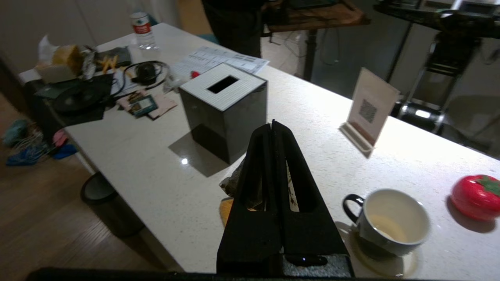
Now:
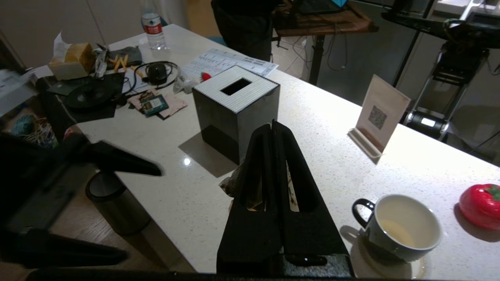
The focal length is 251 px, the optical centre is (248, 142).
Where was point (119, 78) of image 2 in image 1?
[108, 79]
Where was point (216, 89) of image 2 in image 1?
[202, 88]
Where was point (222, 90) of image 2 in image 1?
[208, 89]
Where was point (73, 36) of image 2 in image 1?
[62, 38]
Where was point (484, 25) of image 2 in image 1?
[476, 14]
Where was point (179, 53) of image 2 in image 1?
[168, 52]
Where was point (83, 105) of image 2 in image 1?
[71, 108]
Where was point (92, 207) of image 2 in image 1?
[89, 210]
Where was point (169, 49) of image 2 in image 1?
[159, 49]
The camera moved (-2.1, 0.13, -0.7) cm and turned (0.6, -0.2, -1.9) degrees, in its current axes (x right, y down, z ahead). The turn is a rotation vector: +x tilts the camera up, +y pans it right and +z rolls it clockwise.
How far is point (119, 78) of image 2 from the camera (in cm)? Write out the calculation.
Match in image 1: (108, 79)
Lens distortion: small
Without the rotation = (108, 79) rotated by (-0.6, 0.2, 1.9) degrees = (112, 77)
Shift in x = 112 - 119 = -7 px, too small to triangulate
Depth by eye: about 86.3 cm
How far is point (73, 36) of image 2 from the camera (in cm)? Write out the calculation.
Match in image 1: (62, 38)
Lens distortion: small
Without the rotation = (62, 38) rotated by (-0.6, 0.2, 1.9) degrees = (68, 35)
Shift in x = 68 - 73 = -5 px, too small to triangulate
Depth by eye: about 174.1 cm
